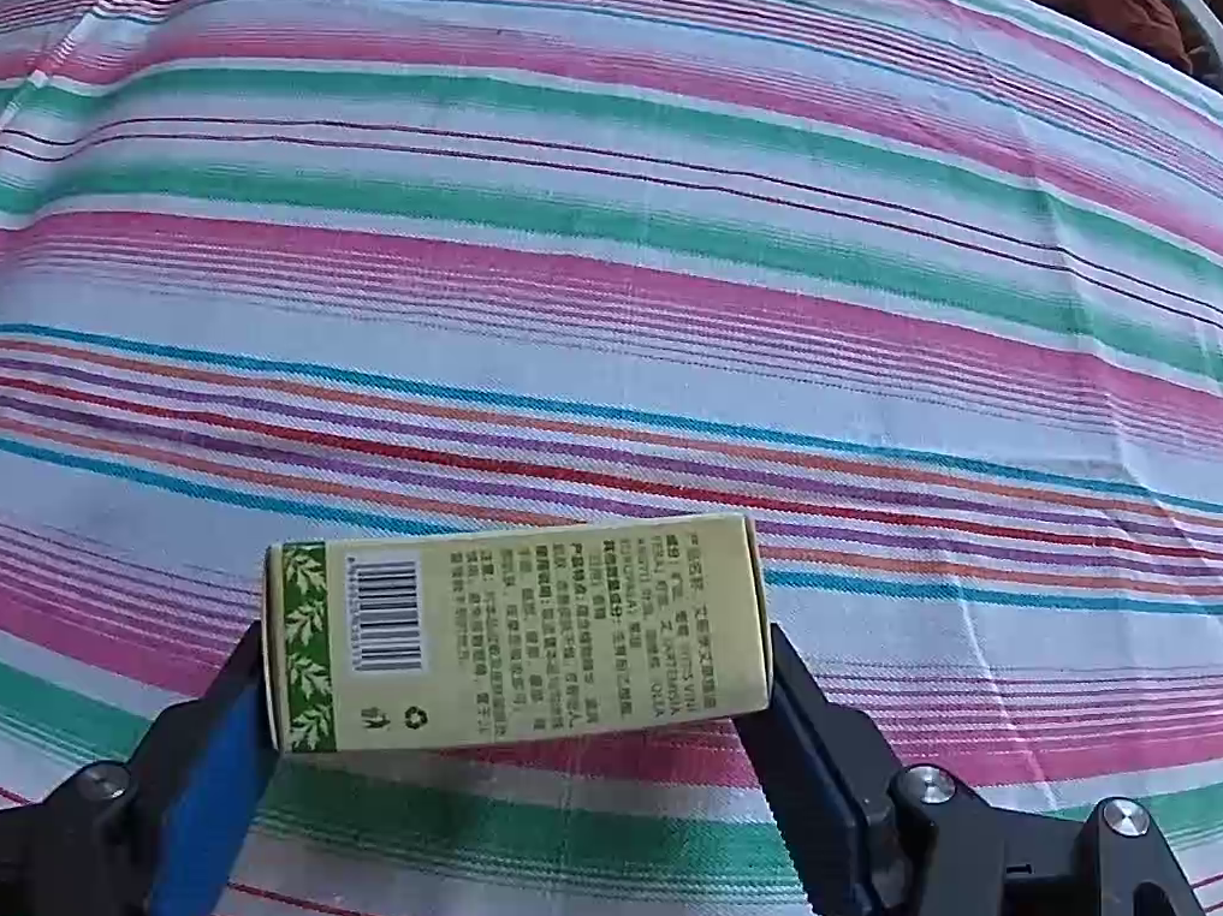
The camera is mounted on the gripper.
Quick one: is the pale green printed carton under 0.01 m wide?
No
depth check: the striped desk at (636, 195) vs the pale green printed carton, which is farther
The striped desk
